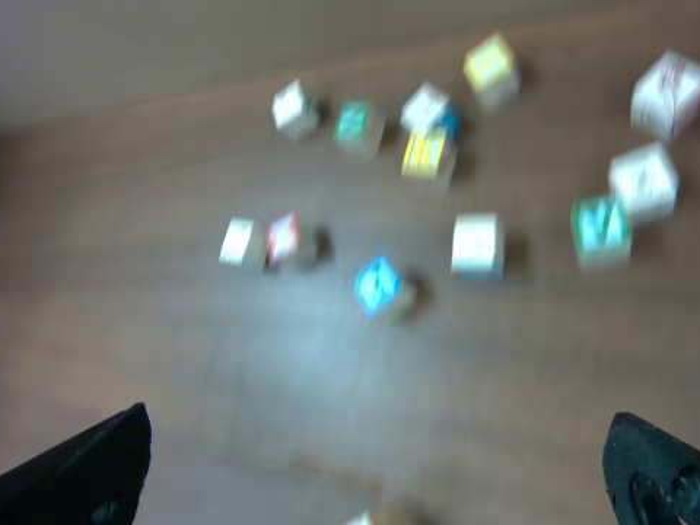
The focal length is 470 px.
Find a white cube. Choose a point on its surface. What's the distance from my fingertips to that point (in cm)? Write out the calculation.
Where the fingertips would meet: at (376, 435), depth ≈ 9.5 cm
White cube: at (668, 95), depth ≈ 29.3 cm
Forward = object depth - fingertip depth = 29.3 - 9.5 = 19.8 cm
Right of the fingertips ≈ 18.2 cm
Down from the fingertips ≈ -13.9 cm
Straight-line distance = √(forward² + right² + down²) = √(19.8² + 18.2² + (-13.9)²) = 30.3 cm
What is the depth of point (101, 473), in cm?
7.9
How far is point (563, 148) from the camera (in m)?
0.344
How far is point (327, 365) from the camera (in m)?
0.381
